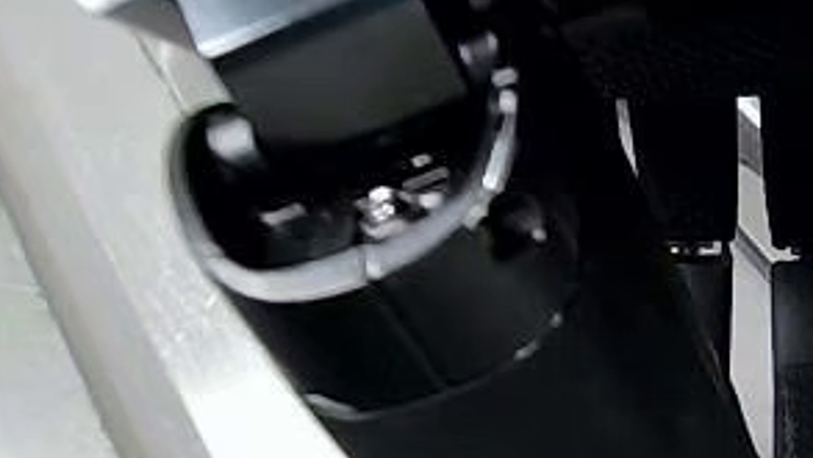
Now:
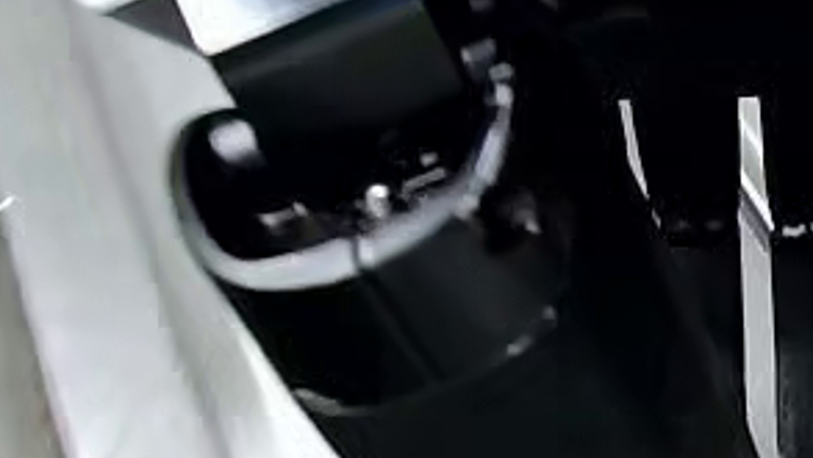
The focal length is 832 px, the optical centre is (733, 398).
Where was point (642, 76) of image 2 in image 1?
on the gripper
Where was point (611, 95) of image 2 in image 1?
on the gripper
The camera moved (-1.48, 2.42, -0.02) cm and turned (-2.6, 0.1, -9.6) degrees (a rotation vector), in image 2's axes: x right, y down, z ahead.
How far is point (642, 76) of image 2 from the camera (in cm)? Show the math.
Same point in image 1: it moves with the camera, so can't triangulate
Estimated depth ≈ 7.8 cm
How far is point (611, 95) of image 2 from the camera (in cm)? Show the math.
Same point in image 1: it moves with the camera, so can't triangulate
Estimated depth ≈ 7.6 cm
